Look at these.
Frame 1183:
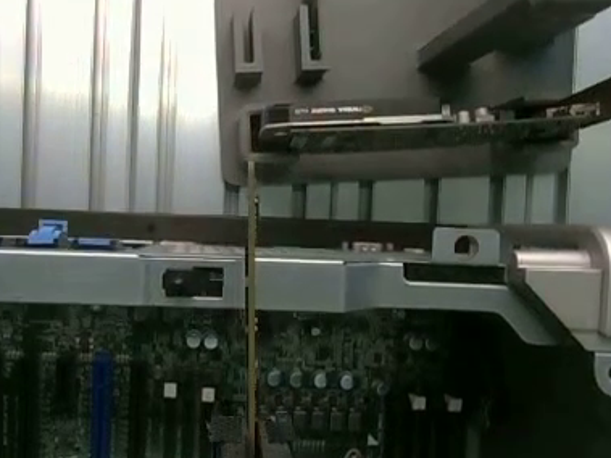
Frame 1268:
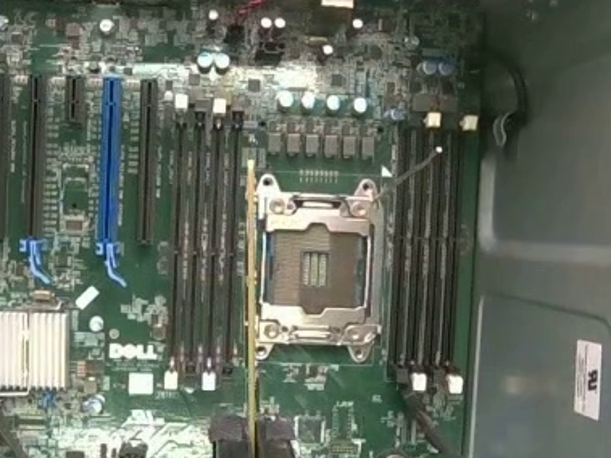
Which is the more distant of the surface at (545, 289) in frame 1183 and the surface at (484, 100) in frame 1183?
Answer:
the surface at (484, 100) in frame 1183
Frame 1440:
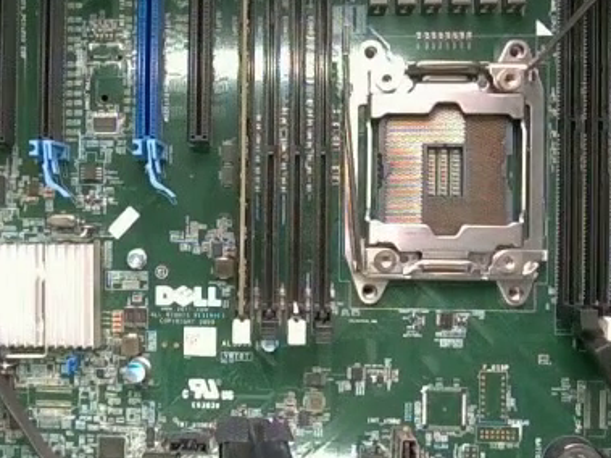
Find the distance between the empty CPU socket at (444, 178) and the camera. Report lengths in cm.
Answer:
25.6 cm
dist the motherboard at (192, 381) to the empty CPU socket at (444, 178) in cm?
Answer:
12.7 cm
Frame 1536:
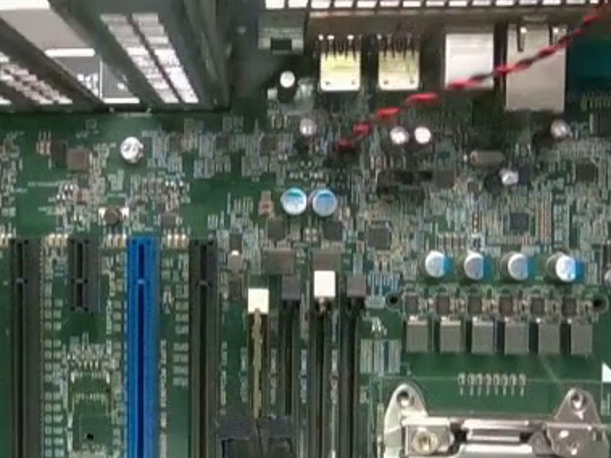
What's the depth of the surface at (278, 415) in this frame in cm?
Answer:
21.1 cm
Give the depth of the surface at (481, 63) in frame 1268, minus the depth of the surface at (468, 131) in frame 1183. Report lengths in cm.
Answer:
5.6 cm
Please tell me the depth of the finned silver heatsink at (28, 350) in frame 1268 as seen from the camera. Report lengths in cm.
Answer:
33.0 cm
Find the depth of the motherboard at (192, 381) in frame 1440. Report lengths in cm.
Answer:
25.0 cm
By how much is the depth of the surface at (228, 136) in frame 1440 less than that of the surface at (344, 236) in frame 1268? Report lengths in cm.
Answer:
10.7 cm
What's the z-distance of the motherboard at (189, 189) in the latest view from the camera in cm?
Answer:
21.3 cm
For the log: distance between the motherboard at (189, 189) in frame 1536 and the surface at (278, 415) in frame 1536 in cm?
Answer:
8.1 cm
